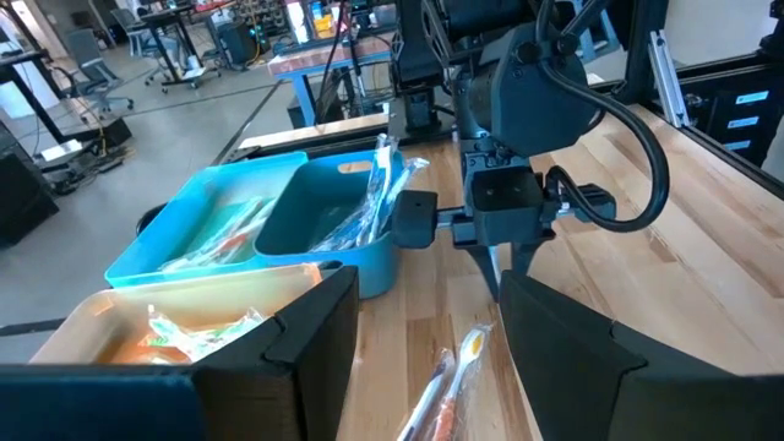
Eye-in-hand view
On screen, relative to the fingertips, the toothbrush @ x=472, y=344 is lower.
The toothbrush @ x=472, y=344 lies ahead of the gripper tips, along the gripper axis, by 7.3 inches.
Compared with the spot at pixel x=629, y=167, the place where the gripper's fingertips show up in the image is lower.
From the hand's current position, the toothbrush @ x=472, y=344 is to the right.
